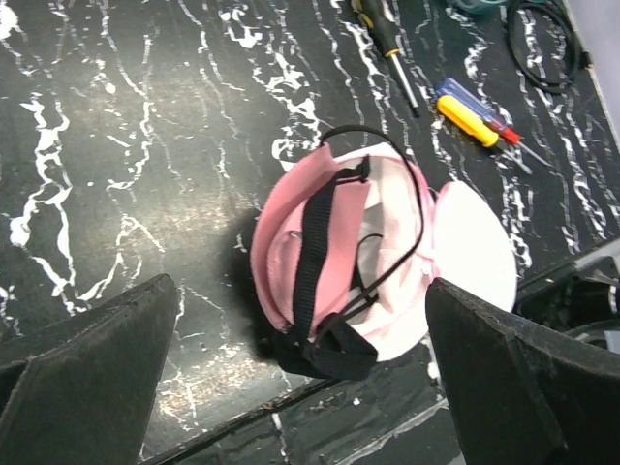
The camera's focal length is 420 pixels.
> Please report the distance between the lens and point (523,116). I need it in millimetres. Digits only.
541
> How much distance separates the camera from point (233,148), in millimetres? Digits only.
370
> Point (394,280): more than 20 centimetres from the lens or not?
Yes
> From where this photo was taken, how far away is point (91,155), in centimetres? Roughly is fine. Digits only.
32
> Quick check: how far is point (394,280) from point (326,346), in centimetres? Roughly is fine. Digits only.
9
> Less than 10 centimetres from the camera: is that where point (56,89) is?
No
